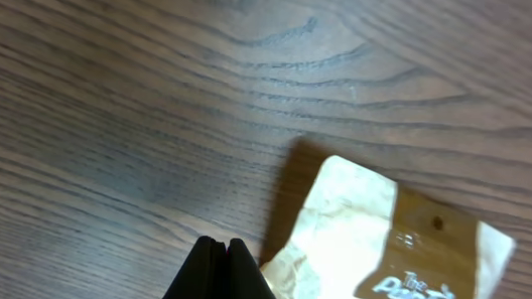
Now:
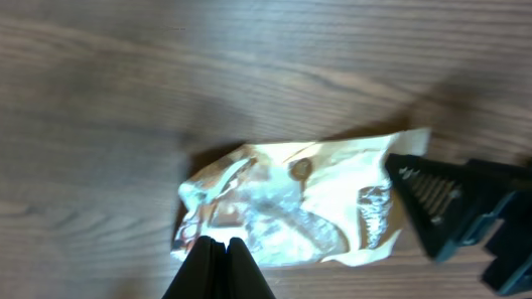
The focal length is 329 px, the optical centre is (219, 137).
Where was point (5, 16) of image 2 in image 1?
[104, 184]
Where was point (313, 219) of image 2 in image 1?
out of view
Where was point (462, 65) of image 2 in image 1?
out of view
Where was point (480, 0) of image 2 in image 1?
out of view
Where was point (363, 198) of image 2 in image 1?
out of view
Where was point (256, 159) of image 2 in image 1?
out of view
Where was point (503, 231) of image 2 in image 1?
out of view
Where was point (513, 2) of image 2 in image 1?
out of view
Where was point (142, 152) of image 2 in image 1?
out of view
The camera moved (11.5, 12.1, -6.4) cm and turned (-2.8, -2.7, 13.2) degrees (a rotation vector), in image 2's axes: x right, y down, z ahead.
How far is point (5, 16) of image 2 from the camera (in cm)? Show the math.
Match in image 1: (104, 184)
Lens distortion: small
Without the rotation = (104, 184) rotated by (2.8, 2.7, -13.2) degrees = (133, 190)
Parallax in y = 190 − 16 = 174 px
Pixels from centre = 190 − 137 = 53 px
Depth = (focal length × move down − pixels from centre × move ahead) ÷ parallax = (329 × 12.1 − 53 × (-6.4)) ÷ 174 = (3980.9 − (-339.2)) ÷ 174 = 4320.1 ÷ 174 = 24.8 cm
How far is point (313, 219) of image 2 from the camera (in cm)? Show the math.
Match in image 1: out of view, so can't triangulate
Depth by eye ≈ 28.3 cm
